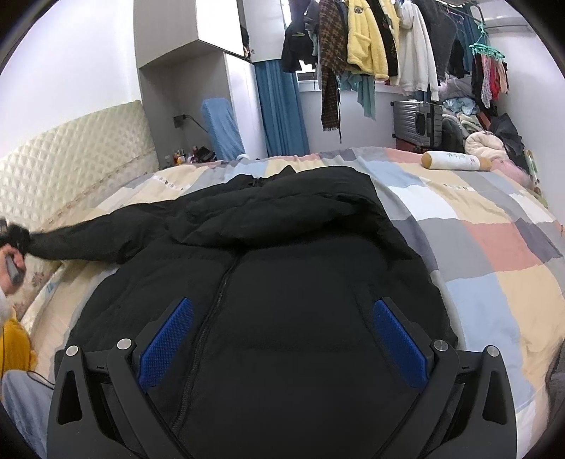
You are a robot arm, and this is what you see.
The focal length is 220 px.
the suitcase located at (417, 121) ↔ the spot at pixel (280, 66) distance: 134.4 centimetres
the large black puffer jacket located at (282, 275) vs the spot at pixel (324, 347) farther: The large black puffer jacket located at (282, 275)
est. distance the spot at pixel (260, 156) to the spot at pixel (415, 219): 170.2 centimetres
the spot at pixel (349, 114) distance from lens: 190.0 centimetres
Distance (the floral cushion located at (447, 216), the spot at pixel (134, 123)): No floral cushion visible
